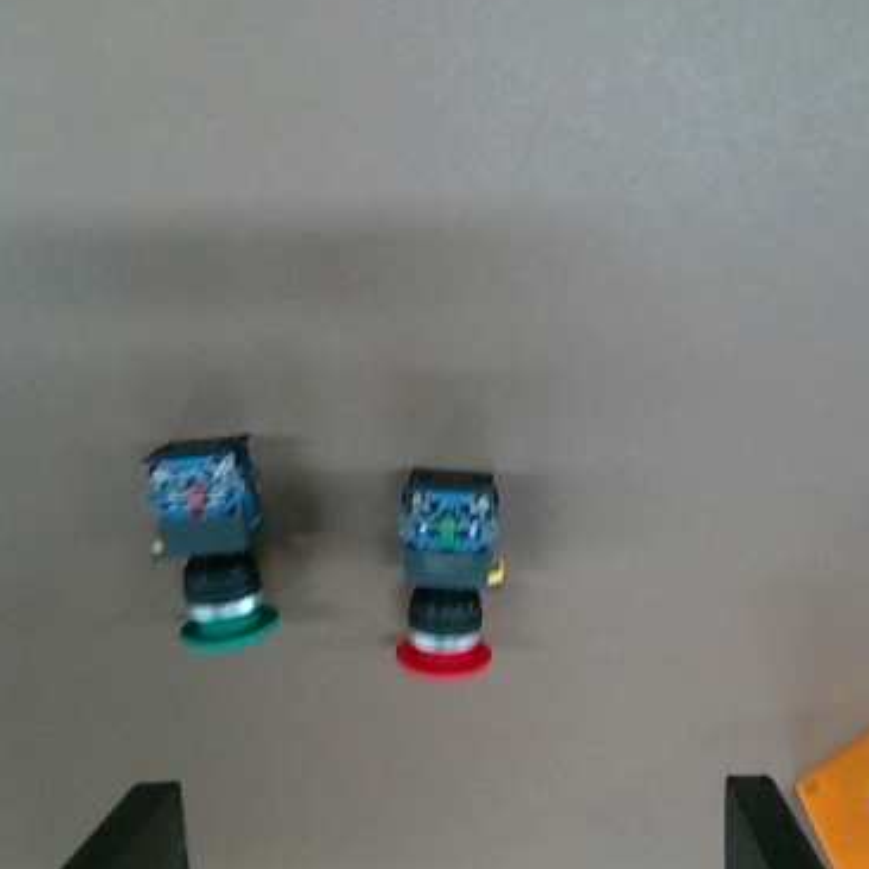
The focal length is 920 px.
The red button at column 445, row 566 sits on which side of the fingers, left or right? -> left
fingertips to the red button at column 445, row 566, forward component along the tool axis only? Answer in centimetres. No need to be exact. -> 18
